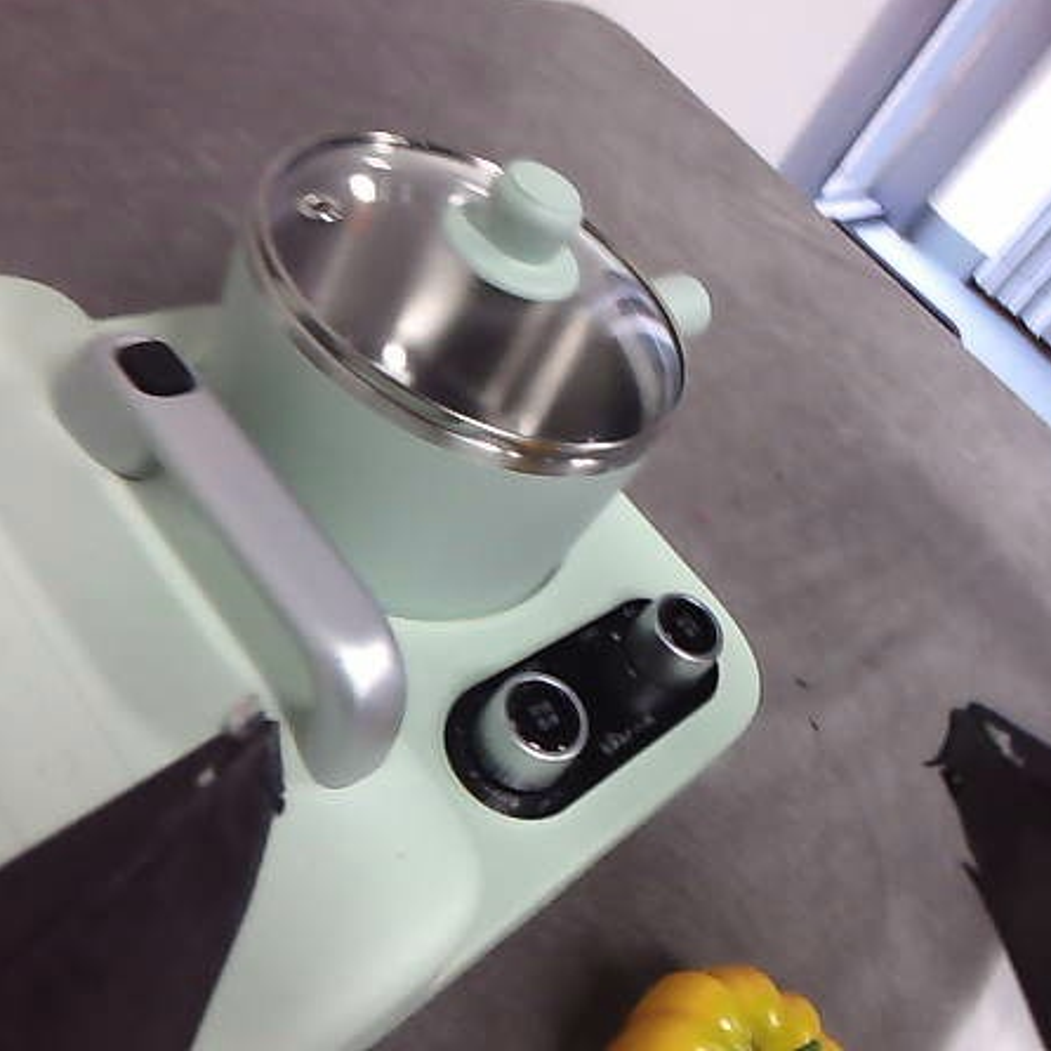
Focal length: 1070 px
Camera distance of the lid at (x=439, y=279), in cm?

33.7 centimeters

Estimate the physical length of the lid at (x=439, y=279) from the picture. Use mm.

152 millimeters

